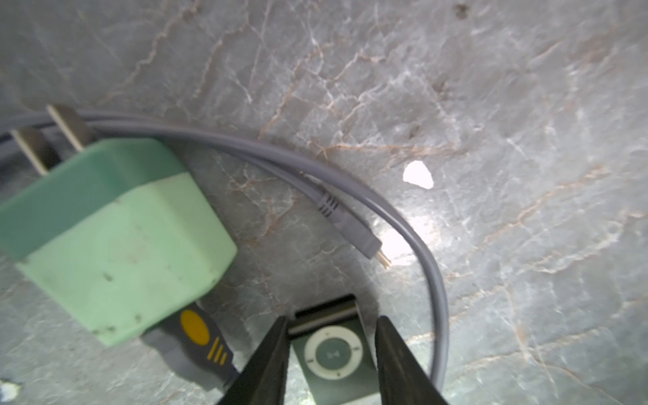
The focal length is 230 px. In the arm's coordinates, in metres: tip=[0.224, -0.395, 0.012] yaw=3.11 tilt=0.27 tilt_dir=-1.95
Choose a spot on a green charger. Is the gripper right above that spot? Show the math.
Green charger: pixel (115, 242)
Where the gripper would land: (329, 328)
Error right in the picture ≈ -0.058 m
Error up in the picture ≈ 0.048 m
Picture right, in the arm's axes = (cos(yaw), sin(yaw)) = (cos(3.11), sin(3.11)) = (-1.000, 0.032)
Picture up, in the arm's axes = (-sin(yaw), cos(yaw)) = (-0.032, -1.000)
Move = error right * picture right + error up * picture up = -0.058 * (-1.000, 0.032) + 0.048 * (-0.032, -1.000) = (0.056, -0.050) m
Goal = tip + move = (0.224, -0.395) + (0.056, -0.050) = (0.280, -0.445) m
Distance to move = sqrt(0.056^2 + (-0.050)^2) = 0.075 m
Lined up (within 0.02 m)? 0.075 >= 0.02, so no
